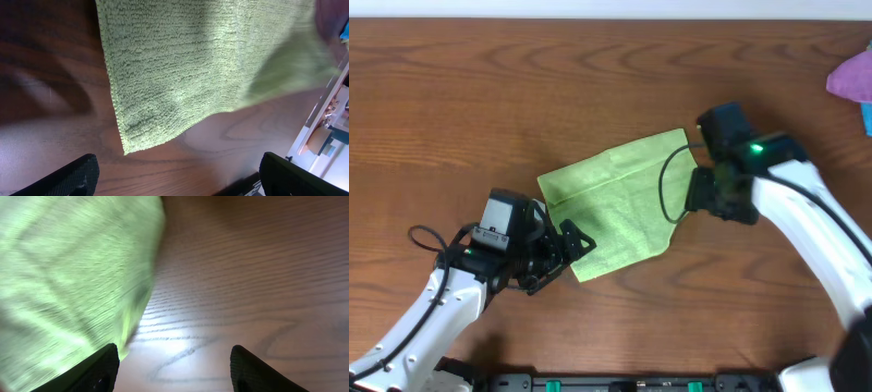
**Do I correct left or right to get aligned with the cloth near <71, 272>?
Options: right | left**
left

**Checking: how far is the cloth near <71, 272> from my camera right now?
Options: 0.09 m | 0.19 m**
0.19 m

